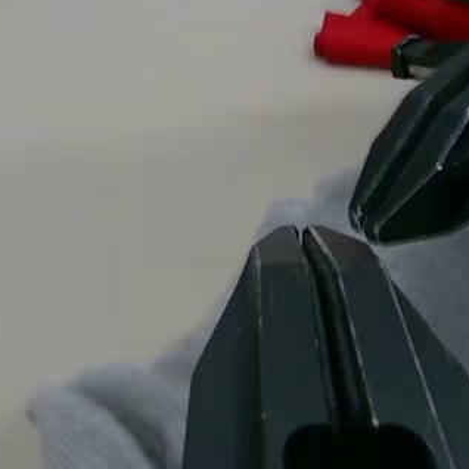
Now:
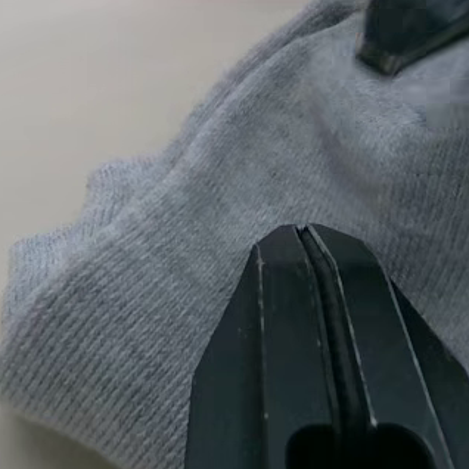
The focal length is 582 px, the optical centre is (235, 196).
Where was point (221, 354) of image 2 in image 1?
on the gripper
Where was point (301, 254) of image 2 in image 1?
on the gripper
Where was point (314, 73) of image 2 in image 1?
hidden
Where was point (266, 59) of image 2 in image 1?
hidden
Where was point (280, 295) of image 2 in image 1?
on the gripper
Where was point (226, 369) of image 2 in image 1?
on the gripper
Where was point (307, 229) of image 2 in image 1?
on the gripper
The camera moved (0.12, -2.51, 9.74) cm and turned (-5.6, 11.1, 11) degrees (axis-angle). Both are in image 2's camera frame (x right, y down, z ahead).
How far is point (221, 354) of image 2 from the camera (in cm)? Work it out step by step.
Match in image 1: it moves with the camera, so can't triangulate
Depth by eye ≈ 6.7 cm
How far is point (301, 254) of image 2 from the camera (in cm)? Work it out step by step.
Match in image 1: it moves with the camera, so can't triangulate
Depth by eye ≈ 7.8 cm
